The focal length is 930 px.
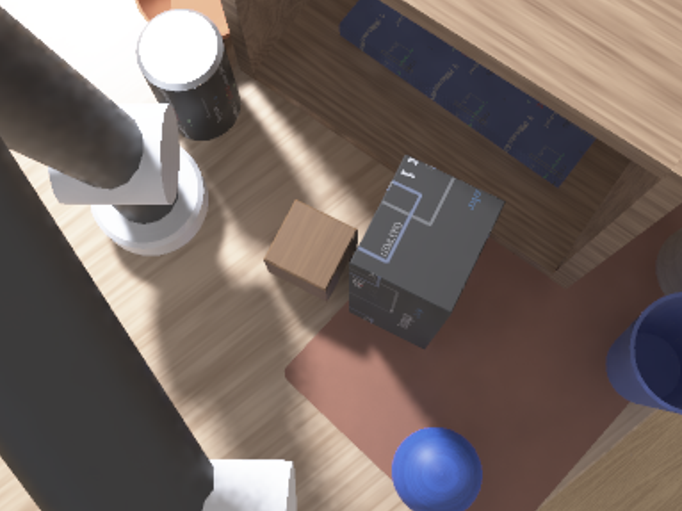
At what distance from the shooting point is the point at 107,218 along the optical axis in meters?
0.740

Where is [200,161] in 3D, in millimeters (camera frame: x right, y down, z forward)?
(-121, -81, 785)

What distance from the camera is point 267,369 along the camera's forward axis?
2.457 ft

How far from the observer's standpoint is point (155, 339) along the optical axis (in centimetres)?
75.5

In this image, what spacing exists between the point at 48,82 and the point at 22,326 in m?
0.189

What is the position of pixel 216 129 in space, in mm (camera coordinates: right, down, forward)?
(-104, -106, 766)

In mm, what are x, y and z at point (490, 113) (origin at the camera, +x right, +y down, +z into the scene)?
(120, -115, 751)

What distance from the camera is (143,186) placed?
0.625 metres

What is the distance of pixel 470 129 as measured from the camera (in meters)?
0.771

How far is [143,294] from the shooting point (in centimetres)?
76.2

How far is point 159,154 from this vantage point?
61.5 centimetres

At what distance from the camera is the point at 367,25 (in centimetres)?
76.7

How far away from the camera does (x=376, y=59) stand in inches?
30.77
